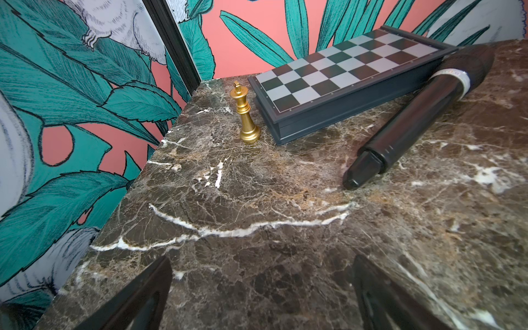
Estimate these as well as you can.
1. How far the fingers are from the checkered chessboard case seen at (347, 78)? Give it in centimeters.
approximately 24.1 cm
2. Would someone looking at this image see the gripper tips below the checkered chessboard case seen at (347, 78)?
yes
